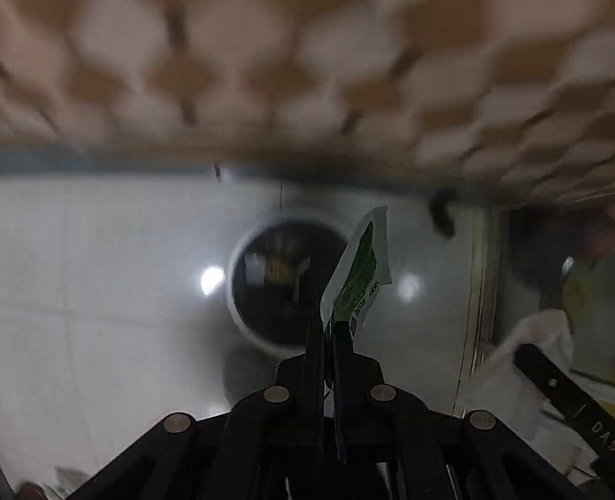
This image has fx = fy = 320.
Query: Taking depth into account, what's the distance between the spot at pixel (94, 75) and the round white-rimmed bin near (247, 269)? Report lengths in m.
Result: 0.446 meters
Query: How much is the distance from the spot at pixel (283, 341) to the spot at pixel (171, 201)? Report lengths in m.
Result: 0.394 meters
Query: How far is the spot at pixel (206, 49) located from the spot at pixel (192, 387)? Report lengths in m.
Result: 0.736 meters
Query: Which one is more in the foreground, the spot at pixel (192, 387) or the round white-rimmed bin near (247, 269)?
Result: the round white-rimmed bin near (247, 269)
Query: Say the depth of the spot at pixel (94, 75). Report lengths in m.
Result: 0.143 meters
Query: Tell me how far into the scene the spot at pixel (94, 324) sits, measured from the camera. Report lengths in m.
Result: 0.633 meters
